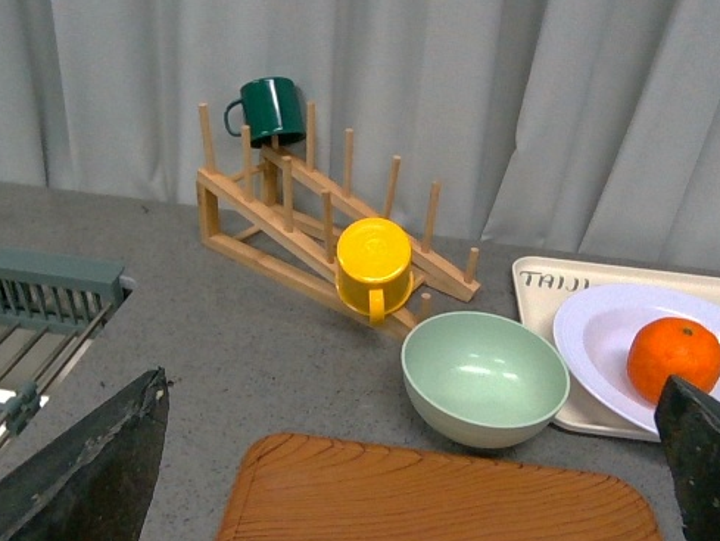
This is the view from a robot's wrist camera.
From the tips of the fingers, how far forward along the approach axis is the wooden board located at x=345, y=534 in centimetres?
18.1 cm.
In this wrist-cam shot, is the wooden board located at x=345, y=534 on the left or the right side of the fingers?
Left.
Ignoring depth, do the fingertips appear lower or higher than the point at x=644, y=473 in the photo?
Higher.
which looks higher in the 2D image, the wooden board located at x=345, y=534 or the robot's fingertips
The robot's fingertips.
